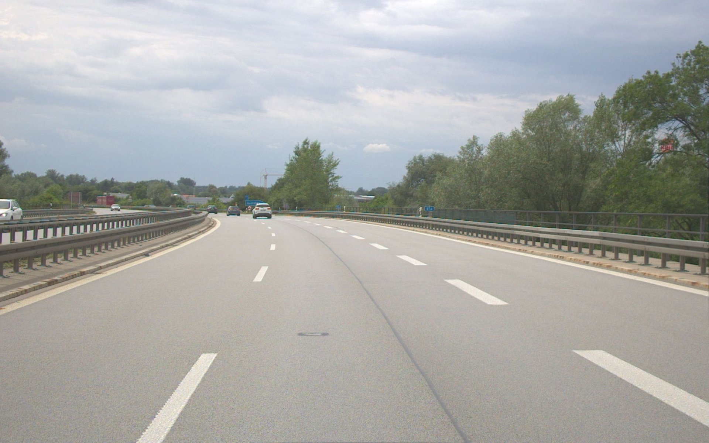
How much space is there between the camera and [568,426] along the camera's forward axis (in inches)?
331

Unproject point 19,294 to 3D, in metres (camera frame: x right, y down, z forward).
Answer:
(-5.41, 1.25, 20.53)

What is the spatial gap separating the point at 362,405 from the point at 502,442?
173 cm

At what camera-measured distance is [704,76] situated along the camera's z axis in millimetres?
65327

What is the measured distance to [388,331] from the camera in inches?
579

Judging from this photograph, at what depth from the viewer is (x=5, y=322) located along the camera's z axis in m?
15.8

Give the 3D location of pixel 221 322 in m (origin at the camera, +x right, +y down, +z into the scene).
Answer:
(-1.62, 1.30, 15.75)

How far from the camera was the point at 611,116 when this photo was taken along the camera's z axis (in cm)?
7606

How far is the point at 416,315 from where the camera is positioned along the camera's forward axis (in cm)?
1663

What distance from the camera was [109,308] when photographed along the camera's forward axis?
17.8m

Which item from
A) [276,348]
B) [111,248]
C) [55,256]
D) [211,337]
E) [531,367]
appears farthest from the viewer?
[111,248]

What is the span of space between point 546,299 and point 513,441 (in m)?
11.3

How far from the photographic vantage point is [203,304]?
61.3 feet

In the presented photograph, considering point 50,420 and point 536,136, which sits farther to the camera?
point 536,136

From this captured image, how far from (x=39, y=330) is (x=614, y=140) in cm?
6440

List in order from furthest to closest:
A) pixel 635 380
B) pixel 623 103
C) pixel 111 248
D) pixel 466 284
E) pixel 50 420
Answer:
pixel 623 103, pixel 111 248, pixel 466 284, pixel 635 380, pixel 50 420

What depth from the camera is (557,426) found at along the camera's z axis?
8.37 meters

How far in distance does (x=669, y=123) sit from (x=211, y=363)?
5855 centimetres

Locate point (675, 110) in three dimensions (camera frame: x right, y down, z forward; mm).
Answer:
(17299, -5652, 67611)

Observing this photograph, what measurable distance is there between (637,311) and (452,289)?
4611 mm

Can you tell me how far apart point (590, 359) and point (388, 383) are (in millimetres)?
2454

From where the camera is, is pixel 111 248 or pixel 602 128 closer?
pixel 111 248

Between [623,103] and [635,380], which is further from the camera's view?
[623,103]
